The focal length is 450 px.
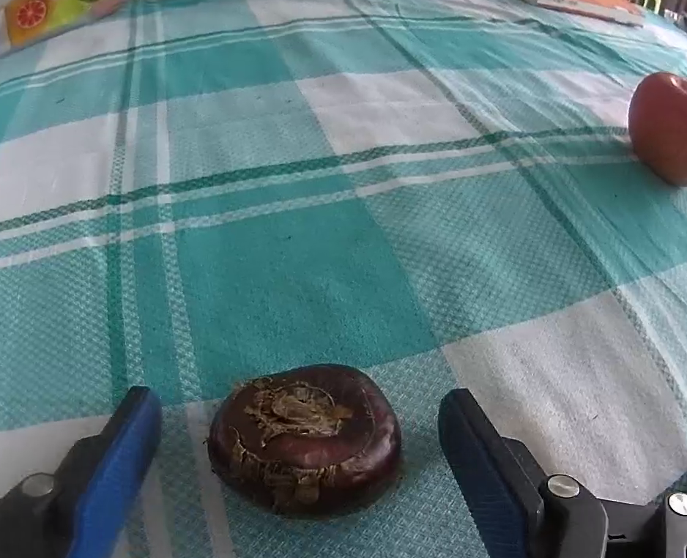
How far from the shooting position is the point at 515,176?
19.4cm

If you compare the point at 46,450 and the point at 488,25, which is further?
the point at 488,25

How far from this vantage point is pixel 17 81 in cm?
24.3

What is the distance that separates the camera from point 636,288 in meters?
0.159

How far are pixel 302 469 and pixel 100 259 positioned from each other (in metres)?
0.111

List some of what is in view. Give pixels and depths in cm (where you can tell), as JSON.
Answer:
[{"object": "checked tablecloth", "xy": [272, 201], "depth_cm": 17.4}, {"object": "water chestnut", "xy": [305, 458]}, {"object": "apple", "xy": [679, 129]}]

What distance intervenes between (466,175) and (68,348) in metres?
0.172

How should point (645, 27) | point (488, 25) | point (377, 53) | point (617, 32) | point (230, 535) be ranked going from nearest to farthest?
point (230, 535)
point (377, 53)
point (488, 25)
point (617, 32)
point (645, 27)

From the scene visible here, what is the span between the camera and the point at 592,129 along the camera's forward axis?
23.3cm

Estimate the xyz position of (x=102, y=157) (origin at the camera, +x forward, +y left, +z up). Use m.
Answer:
(0.187, 0.113, 0.058)

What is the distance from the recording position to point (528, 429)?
0.401 ft

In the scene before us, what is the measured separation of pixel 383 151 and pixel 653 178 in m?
0.163

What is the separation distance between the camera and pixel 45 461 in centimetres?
10.2

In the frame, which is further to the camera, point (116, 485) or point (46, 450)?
point (46, 450)

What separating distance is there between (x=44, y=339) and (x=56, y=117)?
0.155 metres

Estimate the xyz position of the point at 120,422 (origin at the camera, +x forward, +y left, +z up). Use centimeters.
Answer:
(8.9, 4.9, -3.3)

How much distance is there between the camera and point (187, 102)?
8.58 inches

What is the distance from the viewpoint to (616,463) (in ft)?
0.376
